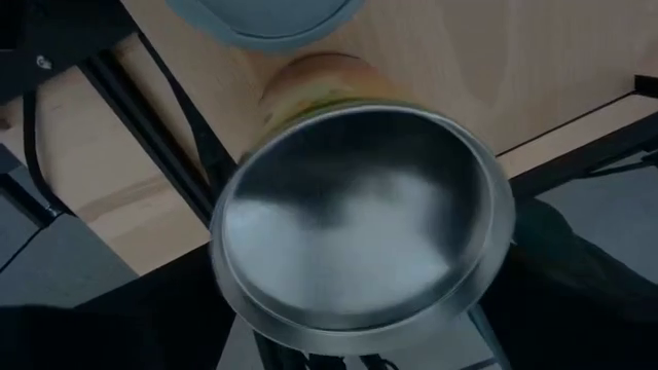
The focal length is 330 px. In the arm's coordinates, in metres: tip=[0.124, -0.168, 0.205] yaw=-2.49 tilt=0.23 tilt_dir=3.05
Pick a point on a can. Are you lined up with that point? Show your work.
Can: pixel (360, 220)
Where the gripper would land: (362, 245)
Offset right in the picture ≈ -0.005 m
Offset up in the picture ≈ 0.020 m
Picture right, in the arm's axes = (cos(yaw), sin(yaw)) = (cos(-2.49), sin(-2.49)) = (-0.795, -0.606)
Picture up, in the arm's axes = (-sin(yaw), cos(yaw)) = (0.606, -0.795)
Move = offset right · picture right + offset up · picture up = -0.005 · (-0.795, -0.606) + 0.020 · (0.606, -0.795) = (0.016, -0.013) m
New position = tip + move = (0.124, -0.168) + (0.016, -0.013) = (0.140, -0.181) m
Distance to move = √(0.016² + (-0.013)²) = 0.021 m
Lined up (within 0.02 m)? 0.021 ≥ 0.02, so no
